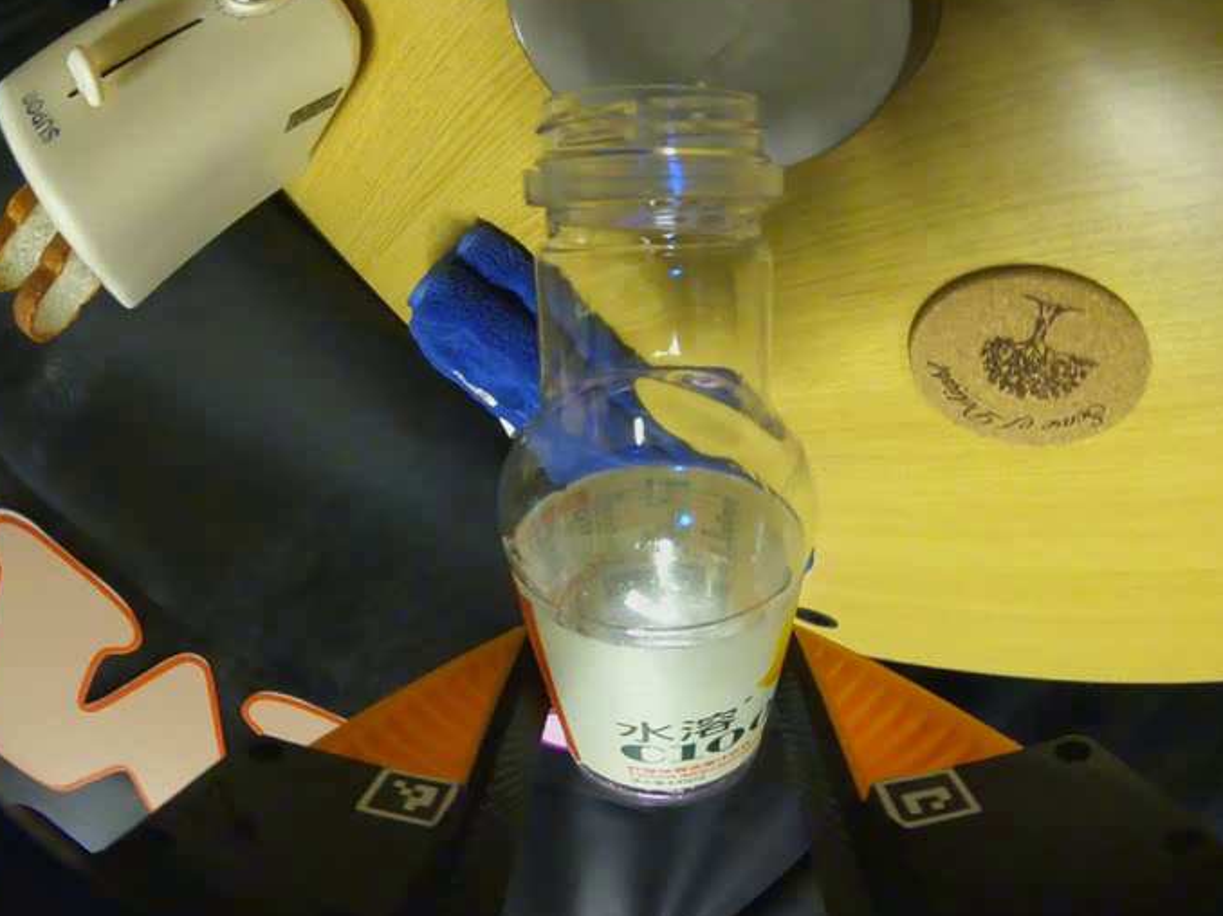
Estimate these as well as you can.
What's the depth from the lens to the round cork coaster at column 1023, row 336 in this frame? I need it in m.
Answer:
Roughly 0.169 m.
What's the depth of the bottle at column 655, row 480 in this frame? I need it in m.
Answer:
Roughly 0.087 m.
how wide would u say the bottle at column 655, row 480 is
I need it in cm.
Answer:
Roughly 4.9 cm.
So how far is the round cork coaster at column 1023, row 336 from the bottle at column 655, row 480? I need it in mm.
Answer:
Roughly 153 mm.
